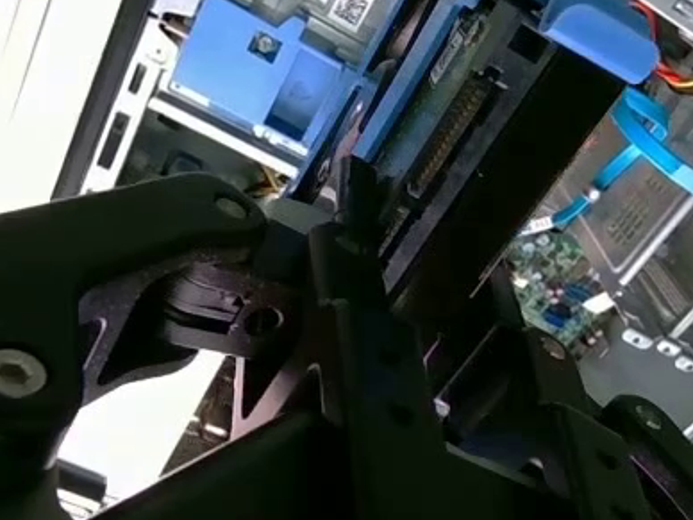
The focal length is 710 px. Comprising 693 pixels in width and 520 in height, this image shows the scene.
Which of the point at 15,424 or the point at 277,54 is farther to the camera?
the point at 277,54

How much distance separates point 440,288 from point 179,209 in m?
0.050

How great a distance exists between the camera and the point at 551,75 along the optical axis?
112mm

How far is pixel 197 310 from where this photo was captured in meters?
0.112

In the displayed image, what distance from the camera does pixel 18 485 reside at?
0.069 meters

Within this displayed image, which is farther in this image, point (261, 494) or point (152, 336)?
point (152, 336)

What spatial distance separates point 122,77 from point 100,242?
0.688 feet

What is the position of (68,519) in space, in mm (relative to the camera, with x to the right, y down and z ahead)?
(-28, 26, 70)

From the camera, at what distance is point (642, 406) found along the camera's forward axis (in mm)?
121

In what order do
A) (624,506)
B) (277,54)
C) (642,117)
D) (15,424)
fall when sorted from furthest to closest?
(642,117), (277,54), (624,506), (15,424)

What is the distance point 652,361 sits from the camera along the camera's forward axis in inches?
17.54

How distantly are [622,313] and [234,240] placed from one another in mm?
290

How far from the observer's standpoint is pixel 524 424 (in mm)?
108

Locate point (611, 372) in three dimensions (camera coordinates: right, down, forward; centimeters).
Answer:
(18.4, 7.8, 48.2)

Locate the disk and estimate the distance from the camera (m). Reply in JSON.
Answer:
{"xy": [508, 106], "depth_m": 0.117}

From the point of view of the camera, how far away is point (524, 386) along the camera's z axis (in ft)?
0.378

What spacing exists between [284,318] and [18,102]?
1.357 feet

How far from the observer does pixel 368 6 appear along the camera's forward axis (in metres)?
0.271
